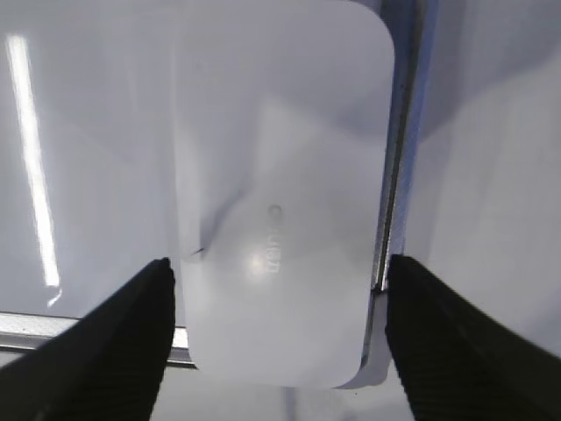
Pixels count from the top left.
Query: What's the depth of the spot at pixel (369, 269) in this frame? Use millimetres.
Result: about 141 millimetres
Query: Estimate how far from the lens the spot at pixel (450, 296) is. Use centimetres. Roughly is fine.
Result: about 9 centimetres
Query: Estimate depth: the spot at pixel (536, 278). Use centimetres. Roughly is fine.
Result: about 18 centimetres
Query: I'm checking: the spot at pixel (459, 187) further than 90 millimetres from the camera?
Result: yes
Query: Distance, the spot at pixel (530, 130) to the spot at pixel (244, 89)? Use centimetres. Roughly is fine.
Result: about 11 centimetres
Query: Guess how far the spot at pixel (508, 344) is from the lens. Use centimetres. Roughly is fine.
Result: about 8 centimetres
